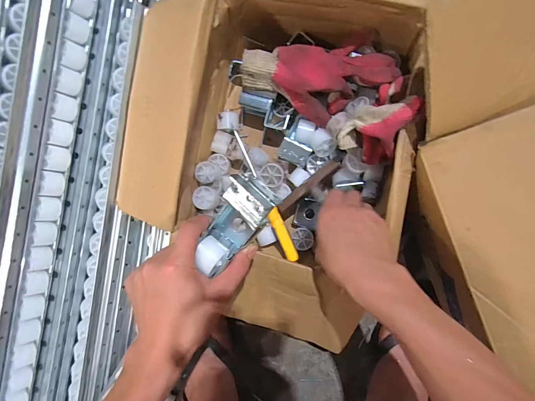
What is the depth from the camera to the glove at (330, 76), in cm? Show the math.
Edge pixels: (240, 70), (401, 76)
Physical size parallel to the image plane ~ 21.9 cm
Size in pixels = sqrt((401 - 240)**2 + (76 - 70)**2) = 161 px
Focal length ~ 310 px
Distance = focal length * physical size / size in pixels = 310 * 21.9 / 161 = 42.2 cm
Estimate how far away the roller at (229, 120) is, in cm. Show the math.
Edge pixels: (216, 124), (240, 124)
Physical size parallel to the image plane ~ 3.7 cm
Size in pixels = 240 - 216 = 24 px
Distance = focal length * physical size / size in pixels = 310 * 3.7 / 24 = 47.8 cm
